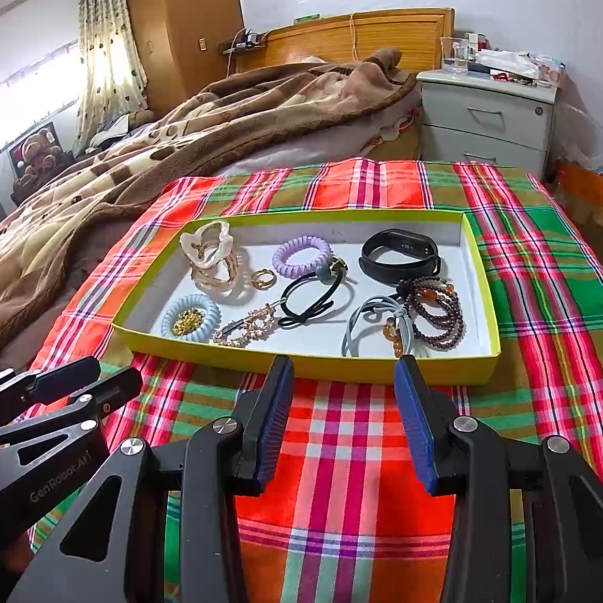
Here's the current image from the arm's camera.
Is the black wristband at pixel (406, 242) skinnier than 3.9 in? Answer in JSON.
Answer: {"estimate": true}
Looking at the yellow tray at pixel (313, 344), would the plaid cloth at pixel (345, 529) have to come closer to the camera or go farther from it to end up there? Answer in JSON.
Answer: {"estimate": "farther"}
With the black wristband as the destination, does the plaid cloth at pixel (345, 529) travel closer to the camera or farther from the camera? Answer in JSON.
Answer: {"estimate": "farther"}
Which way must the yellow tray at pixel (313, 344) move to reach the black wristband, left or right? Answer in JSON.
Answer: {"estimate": "right"}
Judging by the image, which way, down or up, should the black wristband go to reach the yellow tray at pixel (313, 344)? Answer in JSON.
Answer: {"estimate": "down"}
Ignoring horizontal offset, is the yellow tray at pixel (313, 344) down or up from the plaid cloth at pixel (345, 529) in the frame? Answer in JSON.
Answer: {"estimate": "up"}
